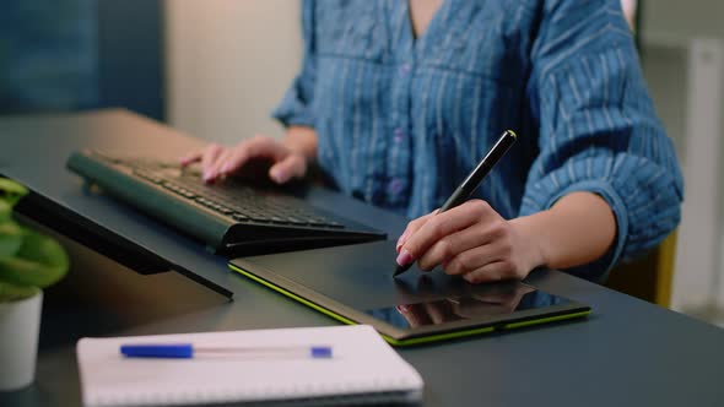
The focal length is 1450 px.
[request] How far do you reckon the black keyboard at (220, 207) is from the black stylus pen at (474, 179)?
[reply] Around 0.9 feet, point to point.
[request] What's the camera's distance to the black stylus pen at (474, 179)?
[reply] Approximately 4.0 feet.
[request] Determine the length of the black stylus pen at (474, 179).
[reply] Estimated 0.5 feet.
